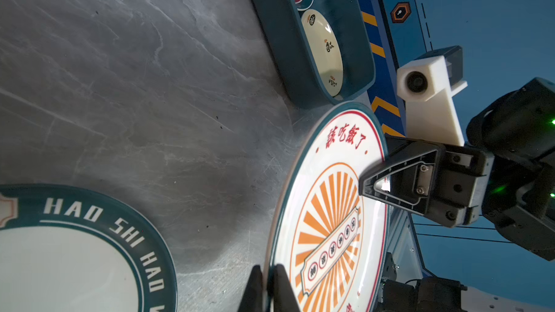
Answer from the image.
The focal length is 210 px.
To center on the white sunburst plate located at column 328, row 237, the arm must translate right.
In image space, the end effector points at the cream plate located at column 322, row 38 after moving up.
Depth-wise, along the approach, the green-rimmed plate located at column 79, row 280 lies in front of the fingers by three centimetres.
